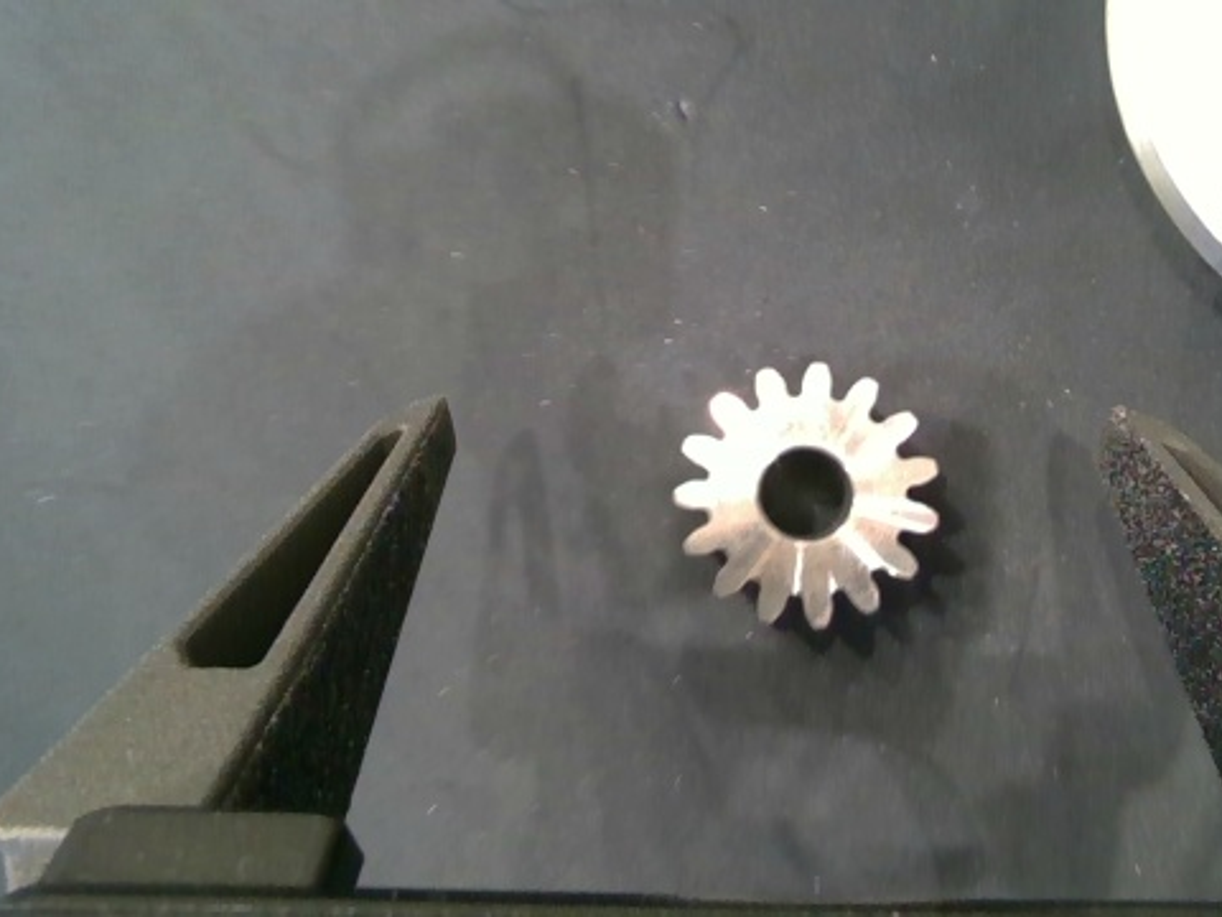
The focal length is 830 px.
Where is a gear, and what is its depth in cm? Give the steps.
Position in the image: (810, 475)
Edges: (801, 391), (812, 625)
Span in pixels = √((812 − 801)² + (625 − 391)²) = 234 px
Physical span ≈ 3.8 cm
Depth = focal length × physical span ÷ span in pixels = 830 × 3.8 ÷ 234 = 13.5 cm
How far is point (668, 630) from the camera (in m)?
0.16
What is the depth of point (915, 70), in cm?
15.7
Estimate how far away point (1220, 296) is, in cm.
15.3
